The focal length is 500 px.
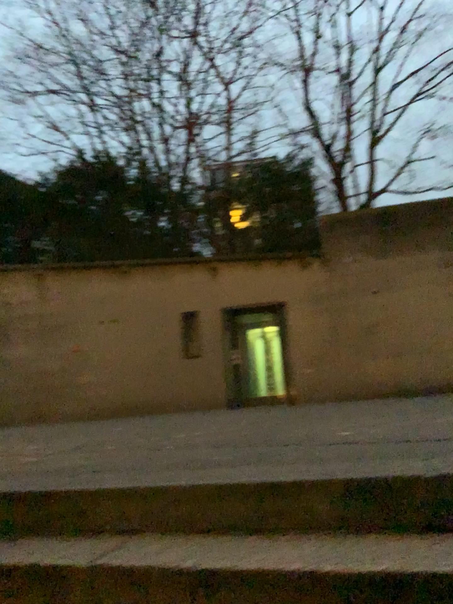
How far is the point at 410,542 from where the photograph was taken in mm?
1352

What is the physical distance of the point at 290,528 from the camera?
161cm

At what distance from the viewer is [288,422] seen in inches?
171

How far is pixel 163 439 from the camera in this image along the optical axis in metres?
4.09

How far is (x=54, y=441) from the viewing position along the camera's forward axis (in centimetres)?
441

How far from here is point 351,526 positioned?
1549mm

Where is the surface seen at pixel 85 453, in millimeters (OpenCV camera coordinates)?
(-1094, 1226, 3926)

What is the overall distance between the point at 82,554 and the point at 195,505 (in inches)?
15.5

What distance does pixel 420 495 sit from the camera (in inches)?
61.1

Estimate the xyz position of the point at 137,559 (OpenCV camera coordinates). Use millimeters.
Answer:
(-265, 789, 1510)

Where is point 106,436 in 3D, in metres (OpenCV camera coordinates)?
(-1.07, 1.27, 4.53)

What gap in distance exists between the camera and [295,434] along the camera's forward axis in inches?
158

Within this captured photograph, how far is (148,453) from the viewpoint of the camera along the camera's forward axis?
3490mm

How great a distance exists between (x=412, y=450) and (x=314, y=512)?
431 millimetres

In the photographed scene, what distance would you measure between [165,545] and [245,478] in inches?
13.9
